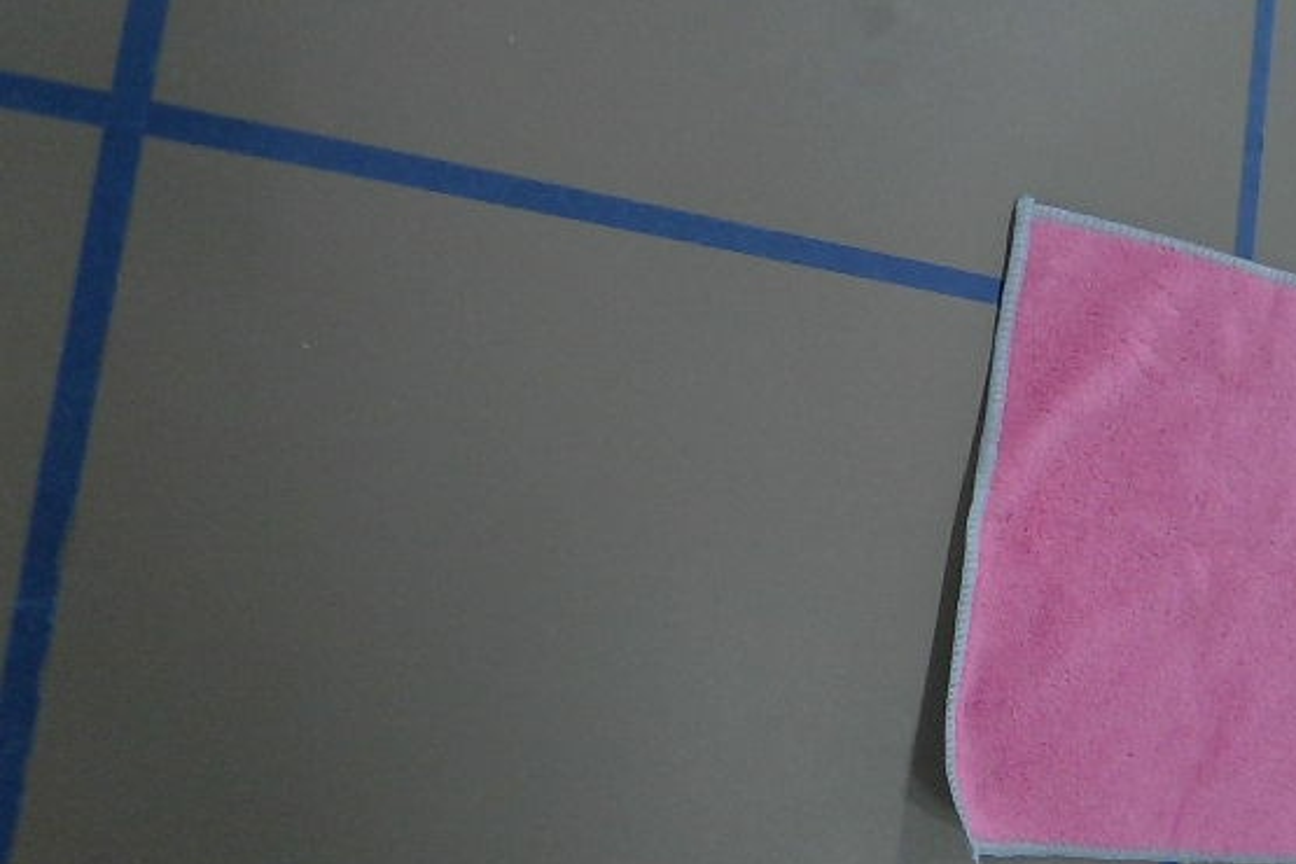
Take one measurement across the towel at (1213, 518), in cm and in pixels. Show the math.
Physical size ~ 24.3 cm
Opposite edges: (1171, 858), (1245, 263)
Size in pixels = sqrt((1245 - 1171)**2 + (858 - 263)**2) = 600 px
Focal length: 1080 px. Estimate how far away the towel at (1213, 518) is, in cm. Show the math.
Depth = focal length * physical size / size in pixels = 1080 * 24.3 / 600 = 43.7 cm
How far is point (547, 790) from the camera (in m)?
0.345
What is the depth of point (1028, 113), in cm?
40.8
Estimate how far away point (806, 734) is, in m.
0.377
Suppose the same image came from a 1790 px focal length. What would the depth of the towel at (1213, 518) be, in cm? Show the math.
Depth = focal length * physical size / size in pixels = 1790 * 24.3 / 600 = 72.5 cm
